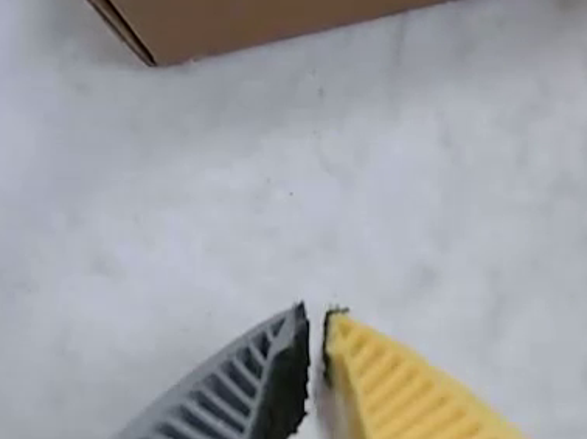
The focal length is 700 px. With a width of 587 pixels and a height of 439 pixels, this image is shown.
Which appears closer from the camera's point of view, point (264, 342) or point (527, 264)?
point (264, 342)

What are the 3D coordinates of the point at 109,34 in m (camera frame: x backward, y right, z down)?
(-0.233, -0.060, -0.060)

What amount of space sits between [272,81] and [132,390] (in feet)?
0.313

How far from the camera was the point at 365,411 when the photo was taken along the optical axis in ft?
0.347

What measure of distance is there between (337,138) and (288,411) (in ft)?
0.329

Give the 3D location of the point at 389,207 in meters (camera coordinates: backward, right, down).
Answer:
(-0.187, 0.026, -0.003)

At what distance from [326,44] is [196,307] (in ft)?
0.288

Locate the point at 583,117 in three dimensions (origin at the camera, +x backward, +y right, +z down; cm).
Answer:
(-18.3, 7.8, -2.8)

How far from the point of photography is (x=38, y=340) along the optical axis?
0.643 ft

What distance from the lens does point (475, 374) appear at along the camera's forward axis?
0.540 ft

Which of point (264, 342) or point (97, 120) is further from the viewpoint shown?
point (97, 120)

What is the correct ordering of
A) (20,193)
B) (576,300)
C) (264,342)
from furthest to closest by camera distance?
(20,193)
(576,300)
(264,342)

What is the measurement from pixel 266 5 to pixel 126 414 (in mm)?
116

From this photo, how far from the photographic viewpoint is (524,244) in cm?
17.4

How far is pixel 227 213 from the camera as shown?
19.7 cm

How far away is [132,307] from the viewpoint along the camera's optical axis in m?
0.193

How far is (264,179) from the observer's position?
0.199 metres

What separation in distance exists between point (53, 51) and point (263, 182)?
0.090 metres

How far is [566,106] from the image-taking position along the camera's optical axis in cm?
18.5

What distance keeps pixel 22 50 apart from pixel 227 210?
0.097m

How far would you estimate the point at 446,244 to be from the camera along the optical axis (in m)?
0.179

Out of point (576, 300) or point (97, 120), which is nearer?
point (576, 300)

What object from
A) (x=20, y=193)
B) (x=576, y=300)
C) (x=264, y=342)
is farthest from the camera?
(x=20, y=193)
